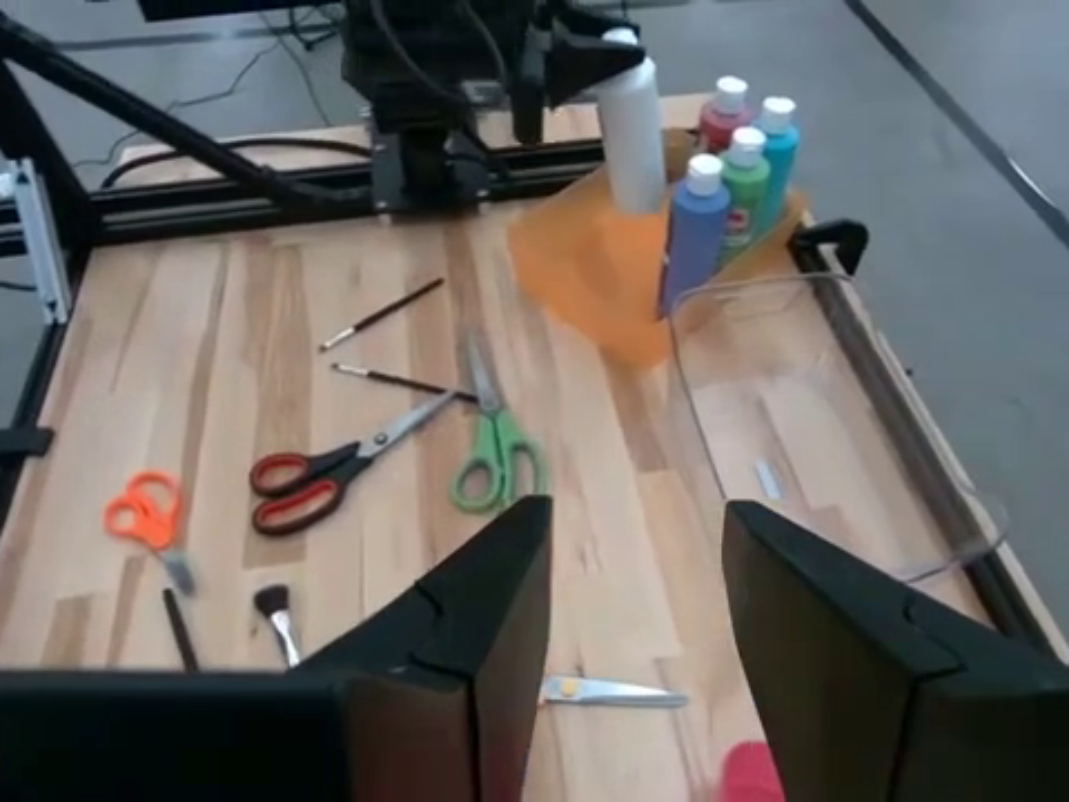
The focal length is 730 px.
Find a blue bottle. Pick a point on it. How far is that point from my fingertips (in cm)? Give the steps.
Where the fingertips would meet: pixel (644, 527), depth ≈ 10.9 cm
Blue bottle: pixel (698, 197), depth ≈ 59.7 cm
Forward = object depth − fingertip depth = 59.7 − 10.9 = 48.8 cm
Right of the fingertips ≈ 9.2 cm
Down from the fingertips ≈ -18.9 cm
Total distance = √(forward² + right² + down²) = √(48.8² + 9.2² + (-18.9)²) = 53.1 cm
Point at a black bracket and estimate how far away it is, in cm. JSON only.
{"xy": [5, 446], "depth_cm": 59.6}
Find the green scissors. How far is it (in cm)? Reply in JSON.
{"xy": [499, 442], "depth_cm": 60.9}
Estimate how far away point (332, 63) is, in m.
2.618
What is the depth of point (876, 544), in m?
0.562
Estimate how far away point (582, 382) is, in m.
0.660
